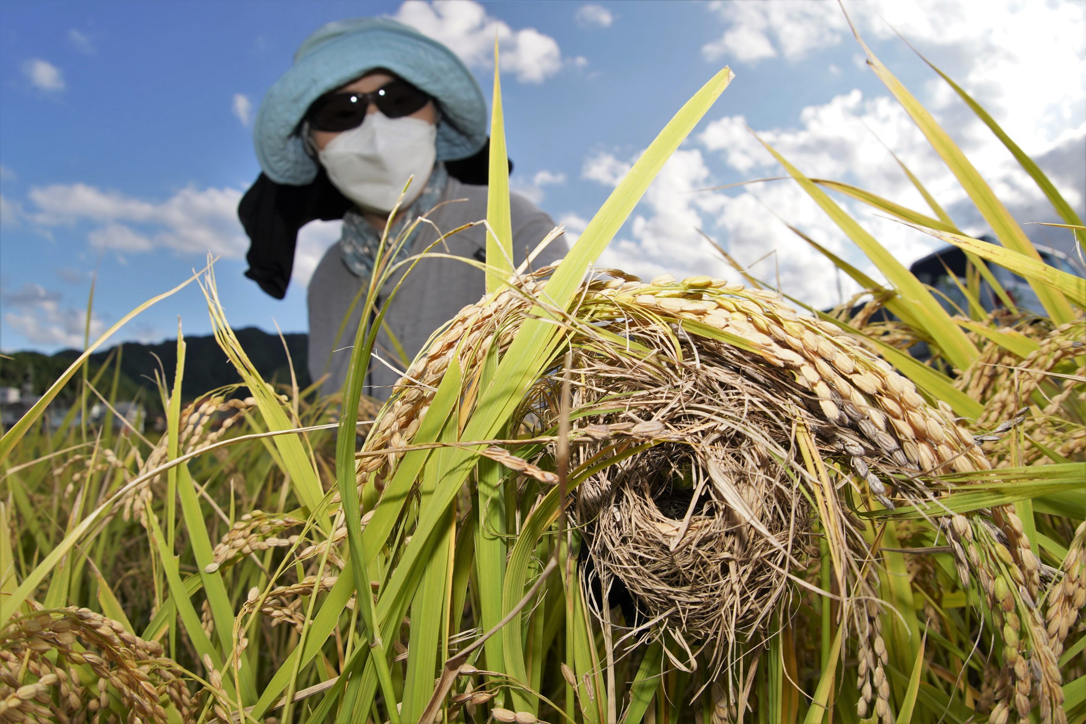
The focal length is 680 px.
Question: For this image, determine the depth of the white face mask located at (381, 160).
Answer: 0.811m

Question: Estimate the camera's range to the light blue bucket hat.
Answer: 0.798m

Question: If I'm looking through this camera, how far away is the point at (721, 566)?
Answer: 0.288m

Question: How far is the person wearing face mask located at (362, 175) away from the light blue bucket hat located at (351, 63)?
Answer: 0.127m

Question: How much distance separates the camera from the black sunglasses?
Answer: 0.827m

